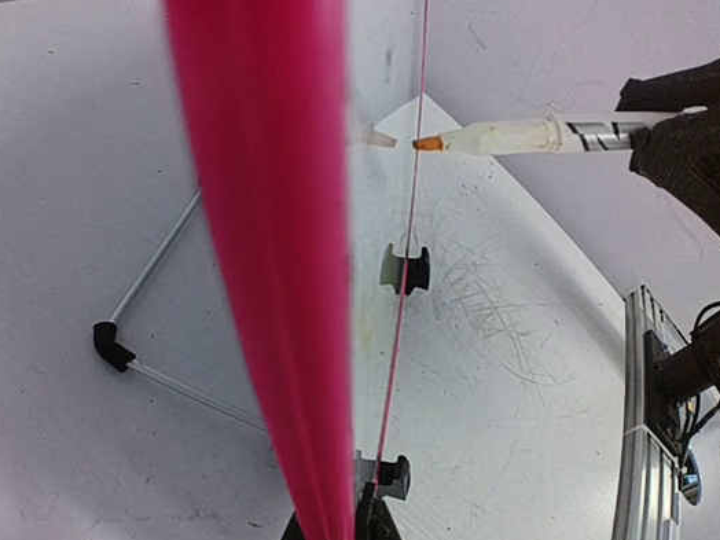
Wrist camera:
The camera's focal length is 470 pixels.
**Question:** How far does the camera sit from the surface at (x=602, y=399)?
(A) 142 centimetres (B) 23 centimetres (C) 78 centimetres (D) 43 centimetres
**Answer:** D

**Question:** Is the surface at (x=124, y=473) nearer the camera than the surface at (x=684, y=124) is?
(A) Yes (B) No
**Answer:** B

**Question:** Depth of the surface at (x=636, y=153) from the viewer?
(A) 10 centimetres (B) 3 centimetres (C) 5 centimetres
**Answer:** A

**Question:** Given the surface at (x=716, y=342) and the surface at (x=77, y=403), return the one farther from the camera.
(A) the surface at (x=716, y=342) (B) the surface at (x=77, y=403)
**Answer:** A

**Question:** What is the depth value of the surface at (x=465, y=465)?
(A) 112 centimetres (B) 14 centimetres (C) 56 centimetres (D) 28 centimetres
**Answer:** D

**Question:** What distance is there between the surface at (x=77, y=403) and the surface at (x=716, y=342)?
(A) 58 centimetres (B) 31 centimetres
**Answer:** A

